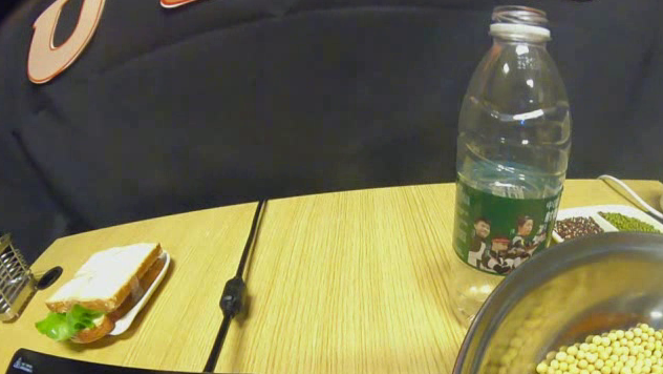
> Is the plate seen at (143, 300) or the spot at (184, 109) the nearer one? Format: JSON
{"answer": "plate seen at (143, 300)"}
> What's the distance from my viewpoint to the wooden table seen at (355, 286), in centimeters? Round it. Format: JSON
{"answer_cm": 27}
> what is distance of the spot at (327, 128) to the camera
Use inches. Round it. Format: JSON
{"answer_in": 18}
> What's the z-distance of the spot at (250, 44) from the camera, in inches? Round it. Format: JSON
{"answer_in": 16}
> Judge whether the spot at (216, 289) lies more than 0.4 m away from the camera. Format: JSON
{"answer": false}
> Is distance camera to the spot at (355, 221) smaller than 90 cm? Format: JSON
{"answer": true}
